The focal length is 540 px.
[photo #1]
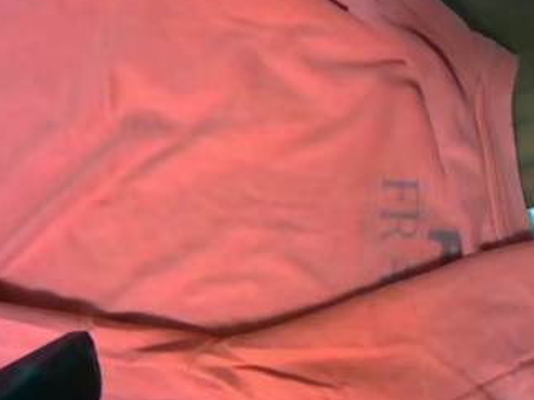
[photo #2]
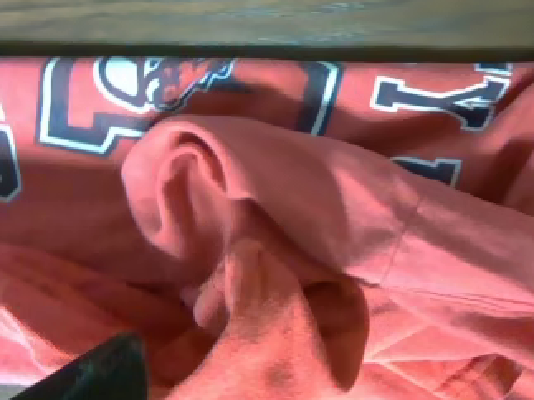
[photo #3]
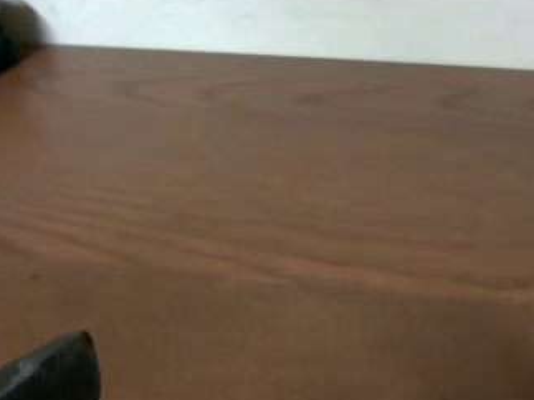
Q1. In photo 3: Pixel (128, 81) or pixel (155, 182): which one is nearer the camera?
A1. pixel (155, 182)

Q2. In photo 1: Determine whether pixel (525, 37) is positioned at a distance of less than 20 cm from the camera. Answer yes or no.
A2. no

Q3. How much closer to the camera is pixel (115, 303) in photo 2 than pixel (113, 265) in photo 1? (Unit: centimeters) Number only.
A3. 13.6

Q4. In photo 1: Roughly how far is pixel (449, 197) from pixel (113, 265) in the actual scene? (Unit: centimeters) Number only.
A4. 21.8

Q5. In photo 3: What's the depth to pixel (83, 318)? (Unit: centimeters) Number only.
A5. 32.9

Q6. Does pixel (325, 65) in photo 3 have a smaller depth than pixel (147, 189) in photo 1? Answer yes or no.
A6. no

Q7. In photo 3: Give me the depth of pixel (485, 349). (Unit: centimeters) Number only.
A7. 27.2

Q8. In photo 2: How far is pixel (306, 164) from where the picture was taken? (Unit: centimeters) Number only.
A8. 17.8

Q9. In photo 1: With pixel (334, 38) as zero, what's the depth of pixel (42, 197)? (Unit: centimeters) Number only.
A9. 5.1

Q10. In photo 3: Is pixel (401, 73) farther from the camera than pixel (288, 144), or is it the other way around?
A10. pixel (401, 73)

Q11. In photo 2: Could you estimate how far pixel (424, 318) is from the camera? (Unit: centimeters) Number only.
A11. 18.2

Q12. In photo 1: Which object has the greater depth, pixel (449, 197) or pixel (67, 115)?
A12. pixel (67, 115)

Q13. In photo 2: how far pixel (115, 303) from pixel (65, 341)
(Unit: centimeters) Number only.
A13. 2.2

